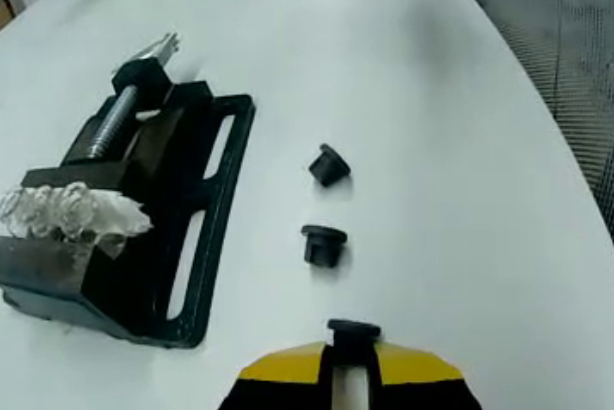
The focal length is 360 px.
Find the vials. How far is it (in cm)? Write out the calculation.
Location: (324, 247)
Edge pixels: (317, 266), (325, 226)
Apparent span = √((325 − 317)² + (266 − 226)²) = 41 px
True span ≈ 1.7 cm
Distance from the camera = focal length × true span ÷ apparent span = 360 × 1.7 ÷ 41 = 14.9 cm
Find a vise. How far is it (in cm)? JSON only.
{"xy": [172, 159], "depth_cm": 17.0}
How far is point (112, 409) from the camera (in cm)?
10.9
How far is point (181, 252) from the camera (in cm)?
15.3
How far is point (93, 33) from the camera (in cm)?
38.6
